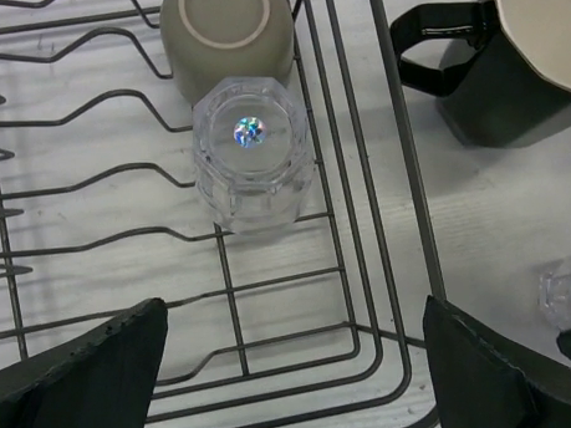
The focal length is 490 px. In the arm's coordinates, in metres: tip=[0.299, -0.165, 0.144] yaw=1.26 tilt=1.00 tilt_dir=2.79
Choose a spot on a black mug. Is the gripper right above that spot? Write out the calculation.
Black mug: pixel (565, 34)
Going straight down, the gripper lands at: (284, 335)
Offset right in the image ≈ 0.116 m
Offset up in the image ≈ 0.129 m
Image right, in the arm's axes = (cos(yaw), sin(yaw)) = (cos(1.26), sin(1.26)) = (0.306, 0.952)
Image up, in the arm's axes = (-sin(yaw), cos(yaw)) = (-0.952, 0.306)
Move = offset right × image right + offset up × image up = 0.116 × (0.306, 0.952) + 0.129 × (-0.952, 0.306) = (-0.087, 0.150) m
Target = tip + move = (0.299, -0.165) + (-0.087, 0.150) = (0.212, -0.015) m
Length of the move = √((-0.087)² + 0.150²) = 0.173 m
Lined up (within 0.02 m)? 0.173 ≥ 0.02, so no
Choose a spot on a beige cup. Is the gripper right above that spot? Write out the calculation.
Beige cup: pixel (225, 10)
Going straight down, the gripper lands at: (284, 335)
Offset right in the image ≈ -0.029 m
Offset up in the image ≈ 0.141 m
Image right, in the arm's axes = (cos(yaw), sin(yaw)) = (cos(1.26), sin(1.26)) = (0.306, 0.952)
Image up, in the arm's axes = (-sin(yaw), cos(yaw)) = (-0.952, 0.306)
Move = offset right × image right + offset up × image up = -0.029 × (0.306, 0.952) + 0.141 × (-0.952, 0.306) = (-0.143, 0.016) m
Target = tip + move = (0.299, -0.165) + (-0.143, 0.016) = (0.156, -0.149) m
Length of the move = √((-0.143)² + 0.016²) = 0.144 m
Lined up (within 0.02 m)? 0.144 ≥ 0.02, so no
